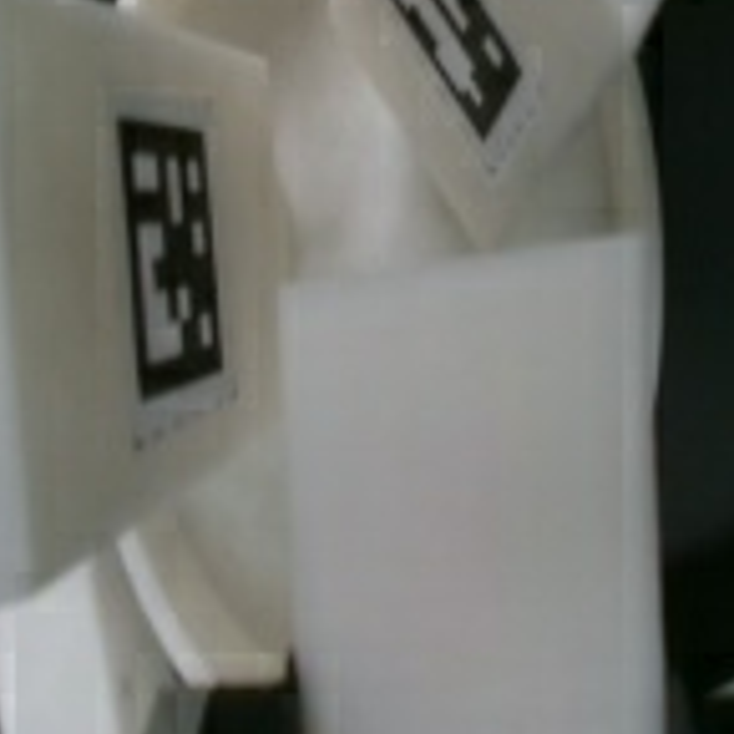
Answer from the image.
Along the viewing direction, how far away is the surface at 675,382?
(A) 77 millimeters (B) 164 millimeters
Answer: B
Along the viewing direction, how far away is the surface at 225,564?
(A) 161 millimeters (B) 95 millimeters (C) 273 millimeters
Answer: A
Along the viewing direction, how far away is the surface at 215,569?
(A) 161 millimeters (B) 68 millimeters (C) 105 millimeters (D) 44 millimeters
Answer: A
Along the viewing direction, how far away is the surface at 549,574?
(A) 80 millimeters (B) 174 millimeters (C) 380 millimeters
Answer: A
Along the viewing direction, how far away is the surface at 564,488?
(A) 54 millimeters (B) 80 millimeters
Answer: B
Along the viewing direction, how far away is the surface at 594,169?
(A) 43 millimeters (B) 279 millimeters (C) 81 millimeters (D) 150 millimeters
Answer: D
